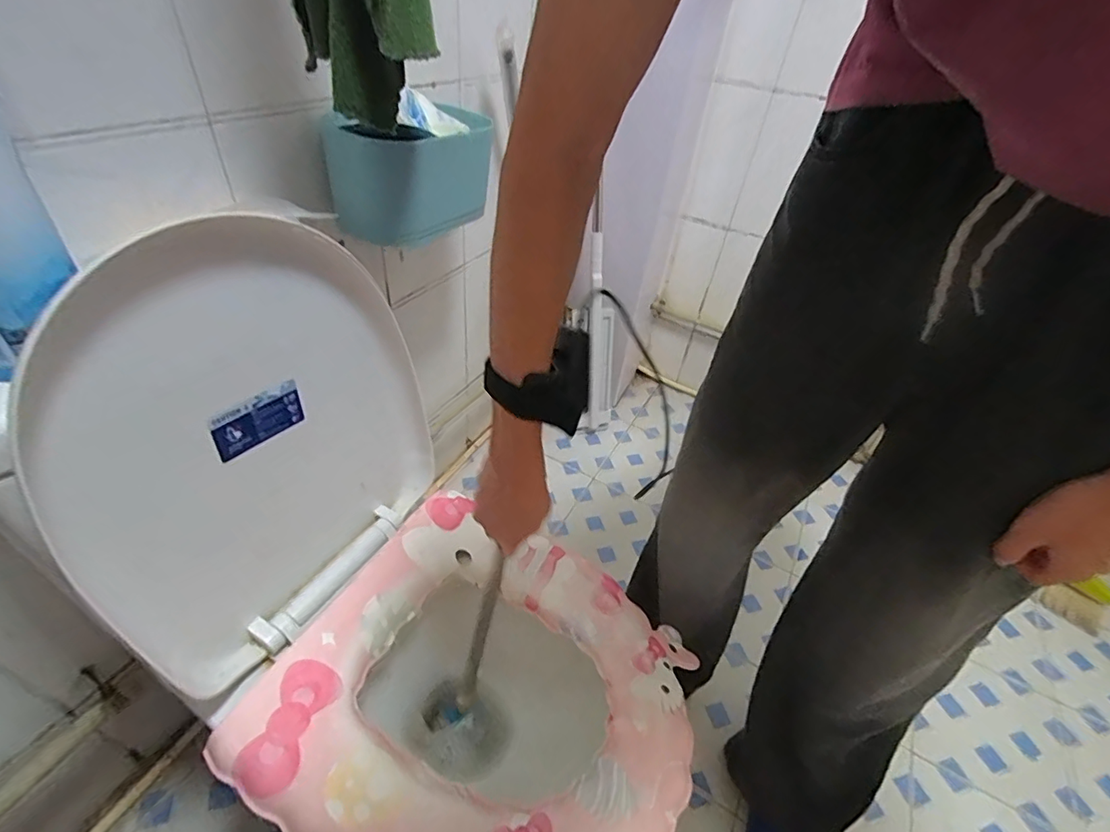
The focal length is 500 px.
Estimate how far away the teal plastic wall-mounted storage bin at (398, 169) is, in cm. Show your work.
Edges: (325, 167), (490, 167)
Actual size ≈ 21.9 cm
Size in pixels = 490 - 325 = 165 px
Depth = focal length · actual size / size in pixels = 500 · 21.9 / 165 = 66.4 cm
